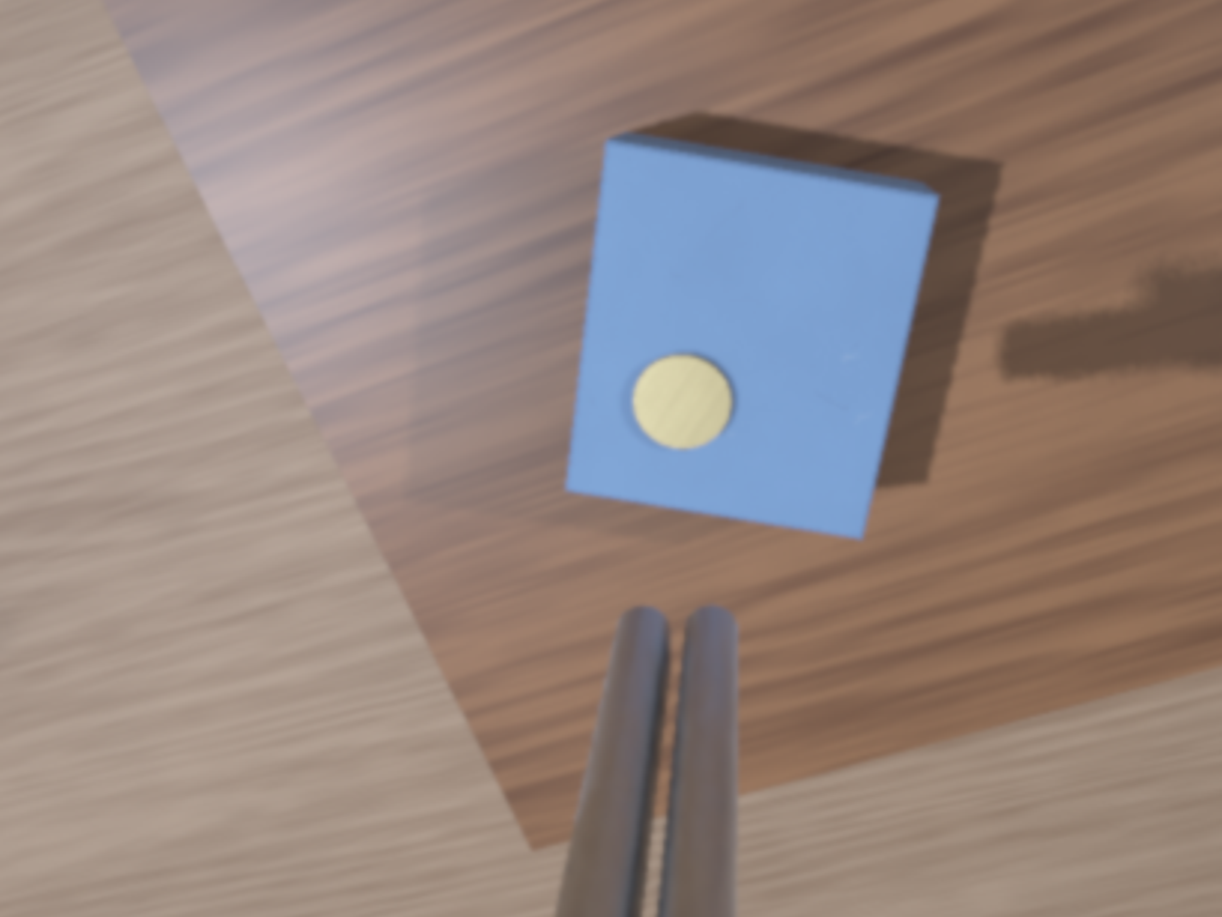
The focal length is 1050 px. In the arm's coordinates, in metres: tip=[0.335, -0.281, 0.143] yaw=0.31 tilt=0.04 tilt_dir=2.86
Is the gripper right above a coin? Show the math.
Coin: pixel (682, 401)
Spot straight below the gripper: (713, 442)
Offset right in the image ≈ -0.006 m
Offset up in the image ≈ 0.010 m
Image right, in the arm's axes = (cos(yaw), sin(yaw)) = (cos(0.31), sin(0.31)) = (0.952, 0.305)
Image up, in the arm's axes = (-sin(yaw), cos(yaw)) = (-0.305, 0.952)
Move = offset right * image right + offset up * image up = -0.006 * (0.952, 0.305) + 0.010 * (-0.305, 0.952) = (-0.009, 0.008) m
New position = tip + move = (0.335, -0.281) + (-0.009, 0.008) = (0.326, -0.273) m
Distance to move = sqrt((-0.009)^2 + 0.008^2) = 0.012 m
Lined up (within 0.02 m)? 0.012 < 0.02, so yes
